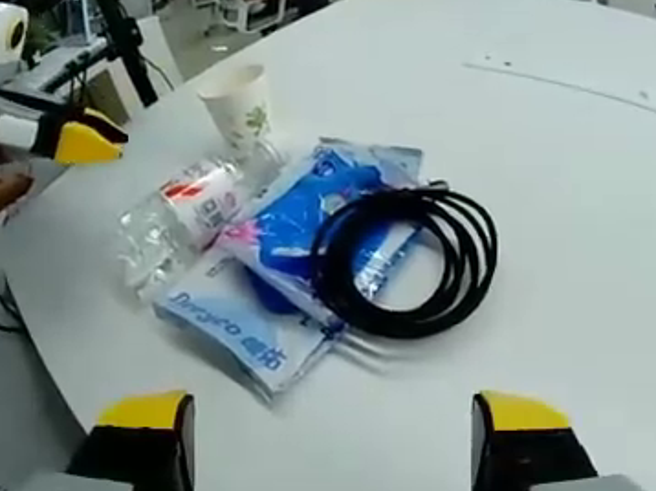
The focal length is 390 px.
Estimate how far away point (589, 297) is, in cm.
20.1
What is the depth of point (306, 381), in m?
0.210
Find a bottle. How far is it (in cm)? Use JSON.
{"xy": [180, 218], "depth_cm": 27.3}
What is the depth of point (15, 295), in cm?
32.3
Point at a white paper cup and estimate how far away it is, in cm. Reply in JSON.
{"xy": [237, 99], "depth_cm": 33.5}
